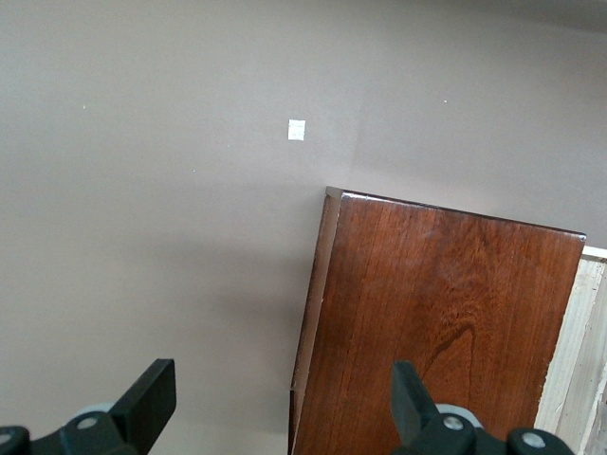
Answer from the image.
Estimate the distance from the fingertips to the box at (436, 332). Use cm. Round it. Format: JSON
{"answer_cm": 26}
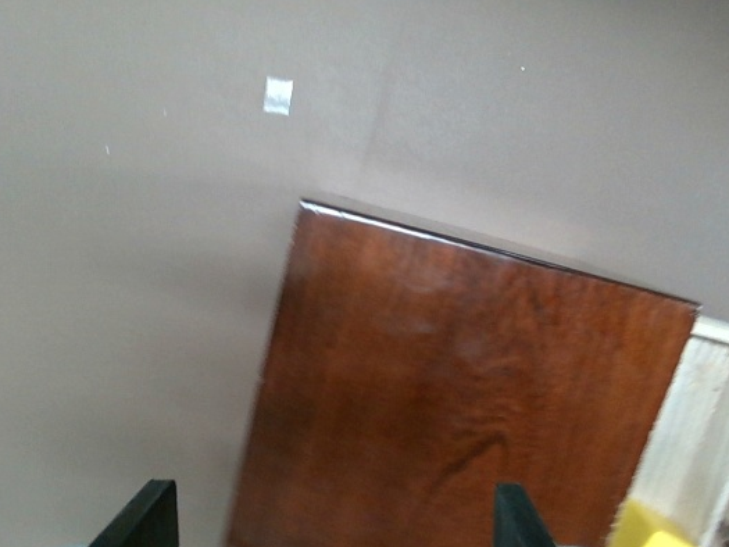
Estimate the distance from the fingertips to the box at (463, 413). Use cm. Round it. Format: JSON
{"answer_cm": 19}
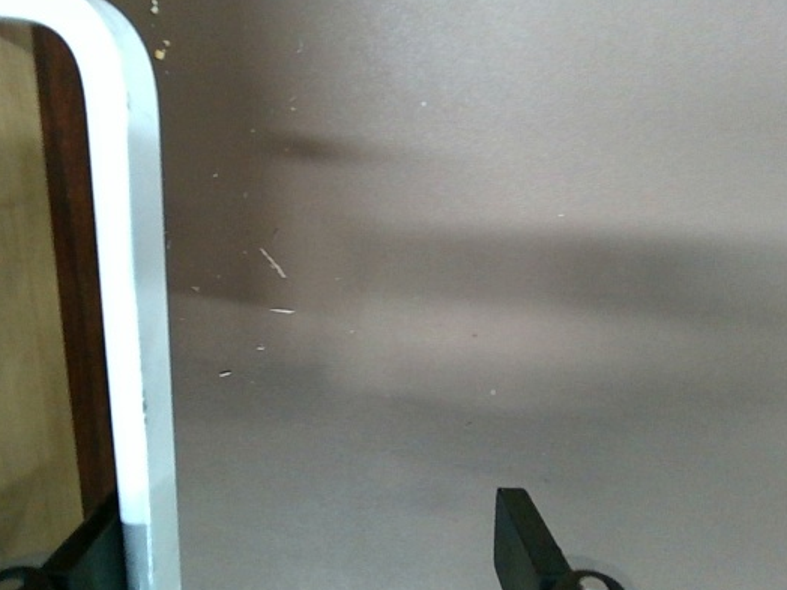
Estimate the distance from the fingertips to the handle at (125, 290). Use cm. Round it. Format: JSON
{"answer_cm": 9}
